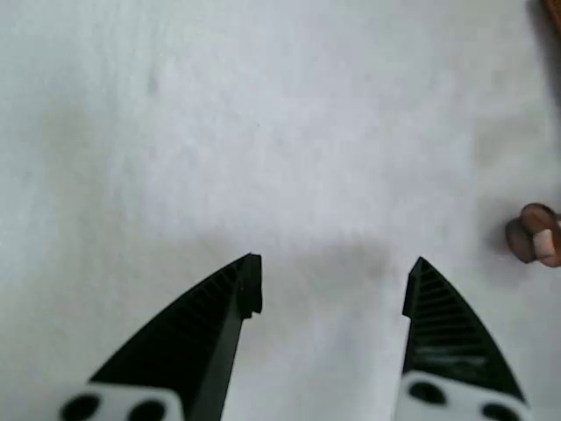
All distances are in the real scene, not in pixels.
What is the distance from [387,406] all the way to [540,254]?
68 millimetres

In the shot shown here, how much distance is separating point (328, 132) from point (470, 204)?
5.5cm

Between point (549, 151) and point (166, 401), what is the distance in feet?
0.454

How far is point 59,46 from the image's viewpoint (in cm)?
16.7

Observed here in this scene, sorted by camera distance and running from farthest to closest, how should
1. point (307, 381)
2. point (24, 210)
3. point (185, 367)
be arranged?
point (24, 210)
point (307, 381)
point (185, 367)

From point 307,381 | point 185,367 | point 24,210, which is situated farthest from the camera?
point 24,210

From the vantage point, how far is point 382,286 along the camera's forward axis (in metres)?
0.136

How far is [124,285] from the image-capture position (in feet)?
0.491

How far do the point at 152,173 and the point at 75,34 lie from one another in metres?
0.071

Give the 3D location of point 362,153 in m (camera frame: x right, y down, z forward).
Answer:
(0.030, -0.020, 0.143)

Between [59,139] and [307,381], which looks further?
[59,139]

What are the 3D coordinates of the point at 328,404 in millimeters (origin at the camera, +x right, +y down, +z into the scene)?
(16, 65, 134)

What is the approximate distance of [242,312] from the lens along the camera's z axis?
0.118m

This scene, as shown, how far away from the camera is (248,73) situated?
0.153m

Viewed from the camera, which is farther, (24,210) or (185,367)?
(24,210)

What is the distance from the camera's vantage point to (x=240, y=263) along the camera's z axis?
0.124 metres

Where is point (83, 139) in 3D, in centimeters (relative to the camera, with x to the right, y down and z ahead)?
(-7.9, -2.8, 16.0)

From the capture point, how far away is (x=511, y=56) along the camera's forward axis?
140 millimetres

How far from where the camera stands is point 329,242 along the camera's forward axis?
0.461 feet

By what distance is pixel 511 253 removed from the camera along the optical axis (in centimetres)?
13.2

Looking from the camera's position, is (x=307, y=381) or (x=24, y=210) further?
(x=24, y=210)

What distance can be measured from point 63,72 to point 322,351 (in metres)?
0.151
